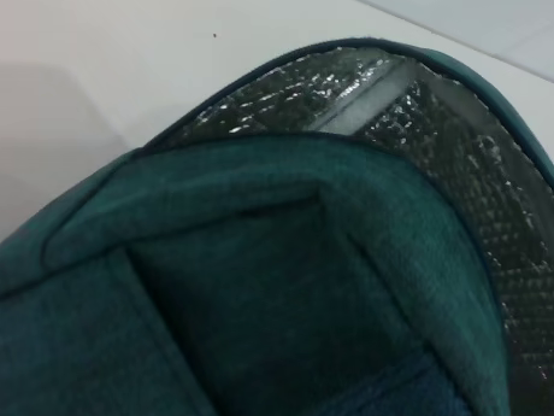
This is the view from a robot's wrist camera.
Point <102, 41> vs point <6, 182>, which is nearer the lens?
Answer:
point <6, 182>
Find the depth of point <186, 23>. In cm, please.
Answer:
41.7 cm
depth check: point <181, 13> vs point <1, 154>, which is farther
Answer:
point <181, 13>
